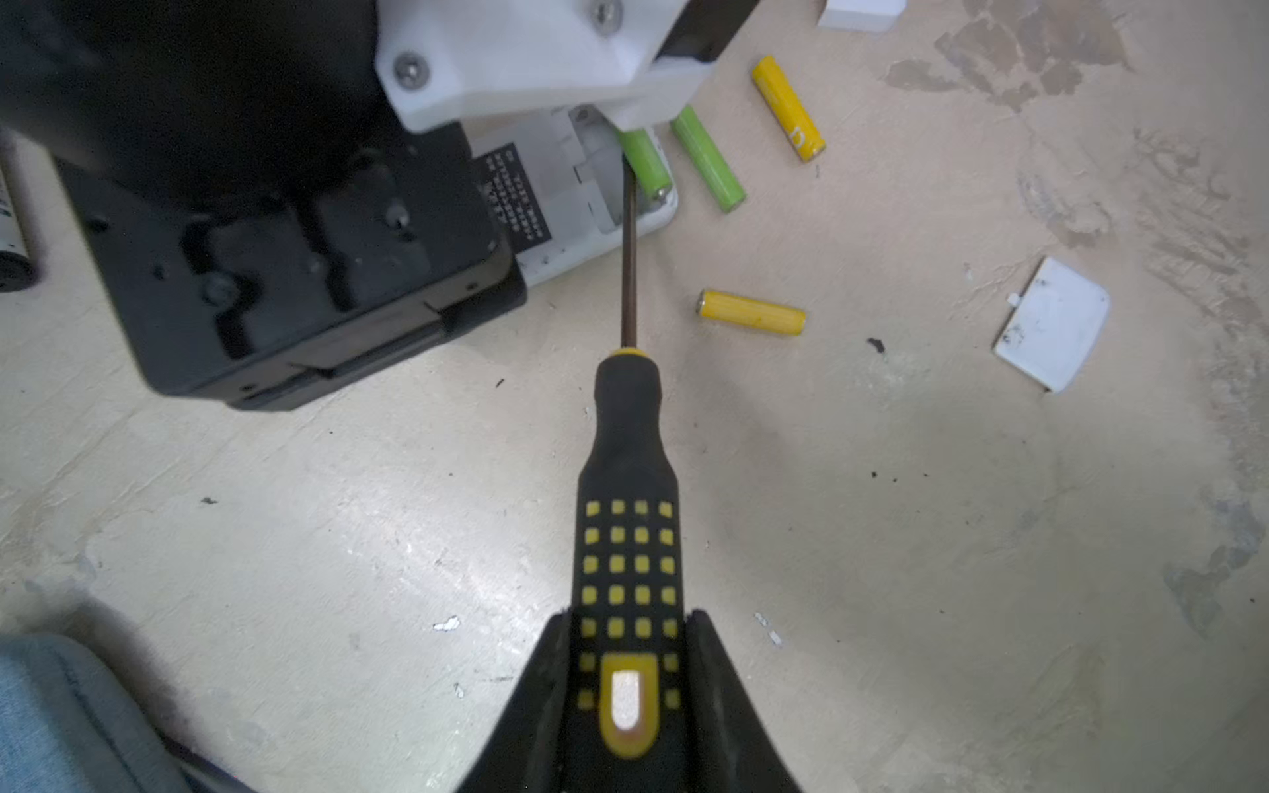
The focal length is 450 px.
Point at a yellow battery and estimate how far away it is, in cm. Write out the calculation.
Position in the image: (769, 78)
Edge pixels: (759, 61), (816, 156)
Size in the image = √((816 − 759)² + (156 − 61)²) = 111 px
Real size ≈ 4.4 cm
Depth = focal length × real size ÷ size in the image = 450 × 4.4 ÷ 111 = 17.8 cm
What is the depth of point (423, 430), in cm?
17.7
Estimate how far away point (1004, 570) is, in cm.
19.0
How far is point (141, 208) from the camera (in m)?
0.075
